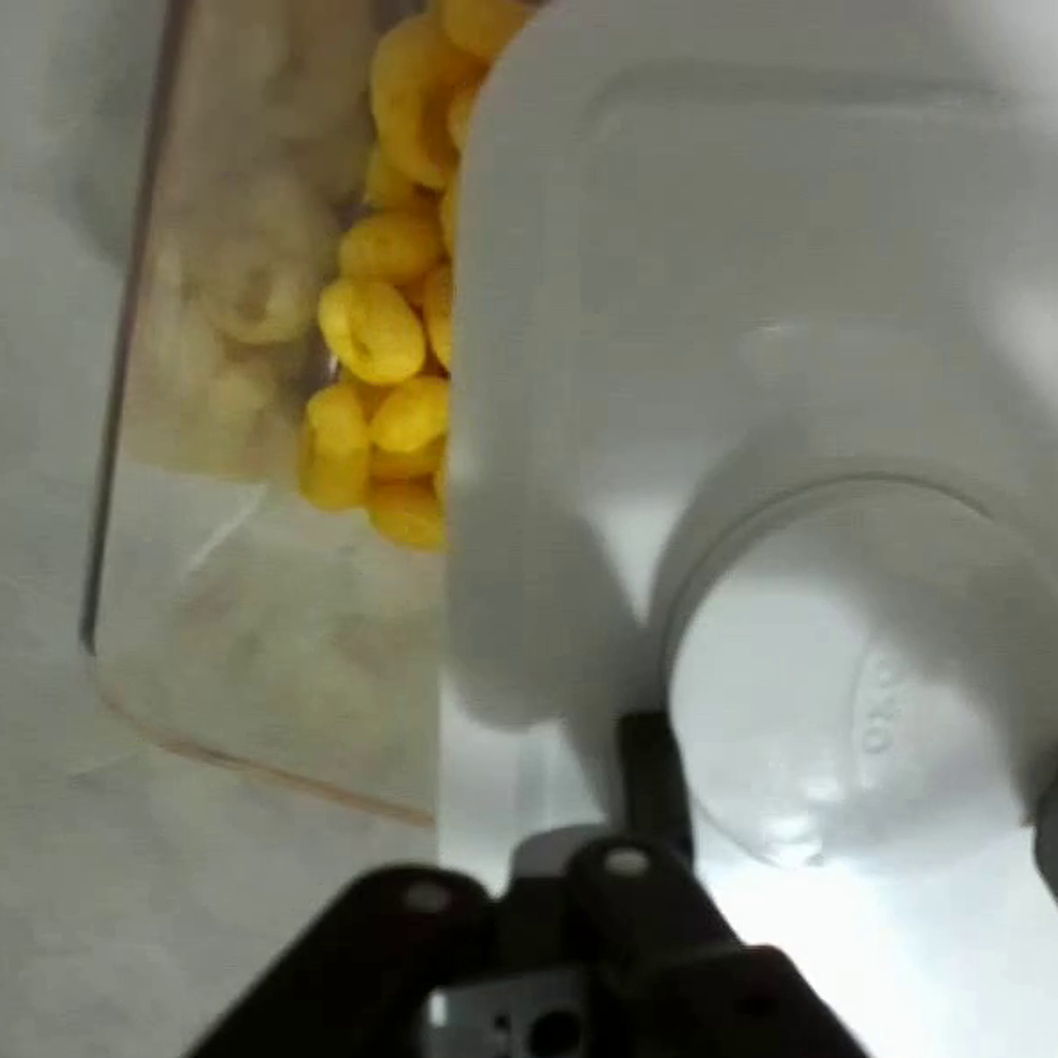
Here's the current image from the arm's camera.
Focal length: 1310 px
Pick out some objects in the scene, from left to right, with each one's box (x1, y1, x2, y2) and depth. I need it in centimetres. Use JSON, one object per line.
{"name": "clear plastic container", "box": [82, 0, 442, 824], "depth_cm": 42.2}
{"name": "yellow snack piece", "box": [298, 428, 369, 512], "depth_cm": 35.8}
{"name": "yellow snack piece", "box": [305, 382, 369, 455], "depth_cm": 35.1}
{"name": "yellow snack piece", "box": [316, 278, 428, 385], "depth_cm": 33.9}
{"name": "yellow snack piece", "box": [337, 209, 444, 285], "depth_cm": 33.9}
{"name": "yellow snack piece", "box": [362, 145, 425, 211], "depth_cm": 34.7}
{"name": "yellow snack piece", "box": [366, 482, 444, 550], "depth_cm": 35.9}
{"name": "yellow snack piece", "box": [369, 12, 484, 189], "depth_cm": 32.3}
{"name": "yellow snack piece", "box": [369, 375, 450, 453], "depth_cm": 34.7}
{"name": "yellow snack piece", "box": [369, 437, 446, 482], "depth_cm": 35.8}

